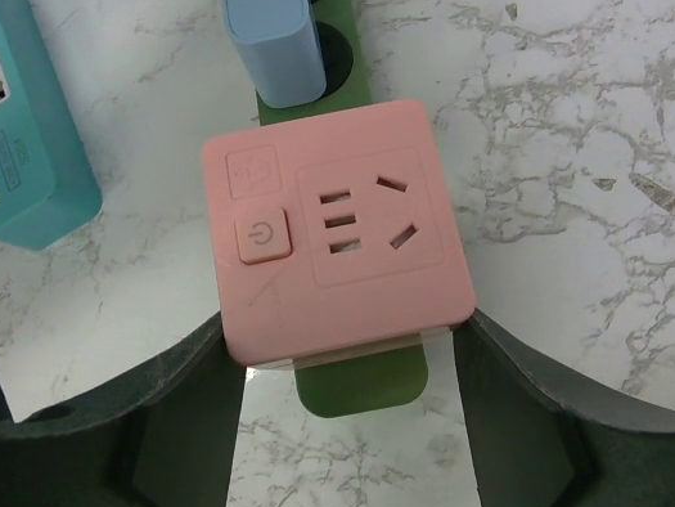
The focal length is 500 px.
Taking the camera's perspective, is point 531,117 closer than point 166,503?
No

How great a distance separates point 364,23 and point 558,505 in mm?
230

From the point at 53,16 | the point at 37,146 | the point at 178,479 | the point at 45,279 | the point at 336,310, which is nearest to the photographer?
the point at 178,479

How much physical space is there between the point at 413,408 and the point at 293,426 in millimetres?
51

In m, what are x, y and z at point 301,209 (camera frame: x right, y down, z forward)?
(-0.009, -0.011, 0.123)

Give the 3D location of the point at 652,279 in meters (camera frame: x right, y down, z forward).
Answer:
(0.124, 0.010, 0.192)

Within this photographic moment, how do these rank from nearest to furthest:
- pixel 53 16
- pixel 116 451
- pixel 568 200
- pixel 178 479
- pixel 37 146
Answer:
pixel 116 451
pixel 178 479
pixel 568 200
pixel 37 146
pixel 53 16

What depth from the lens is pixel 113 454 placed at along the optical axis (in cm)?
6.8

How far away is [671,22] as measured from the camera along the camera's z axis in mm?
209

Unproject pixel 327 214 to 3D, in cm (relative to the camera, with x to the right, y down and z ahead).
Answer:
(-0.2, -1.0, 12.2)

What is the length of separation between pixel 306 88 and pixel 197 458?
0.139 m

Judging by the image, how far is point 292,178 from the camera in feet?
0.411

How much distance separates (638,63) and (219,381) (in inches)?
8.42

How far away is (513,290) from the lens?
0.669 ft

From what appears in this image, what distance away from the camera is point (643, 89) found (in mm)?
207

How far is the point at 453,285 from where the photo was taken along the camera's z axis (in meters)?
0.116

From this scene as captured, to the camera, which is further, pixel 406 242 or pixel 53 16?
pixel 53 16

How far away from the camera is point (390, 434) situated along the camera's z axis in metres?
0.205

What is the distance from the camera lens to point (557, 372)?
3.59 inches

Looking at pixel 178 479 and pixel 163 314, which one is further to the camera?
pixel 163 314

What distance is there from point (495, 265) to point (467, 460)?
0.078 metres

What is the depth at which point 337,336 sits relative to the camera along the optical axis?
0.115m

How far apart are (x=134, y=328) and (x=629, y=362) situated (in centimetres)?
21.5
